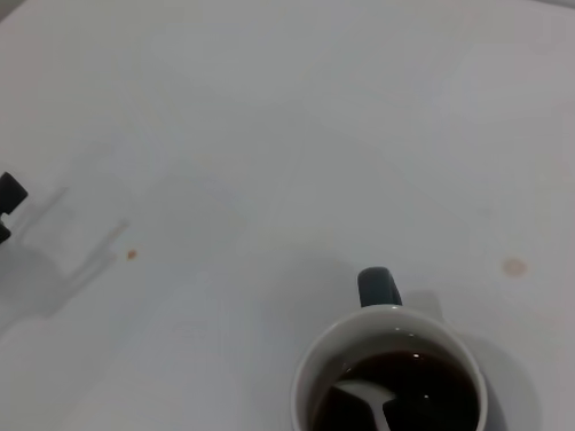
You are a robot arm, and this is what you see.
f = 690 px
| distance to pixel 343,85 minus distance to pixel 159,360 | 9.4 cm |
| distance pixel 62,335 to pixel 522,393 | 27.7 cm |
| Distance (pixel 343,85, pixel 206,80) | 11.5 cm |
| distance camera to pixel 62,335 | 44.3 cm |
| pixel 304,128 observed depth | 49.2 cm |
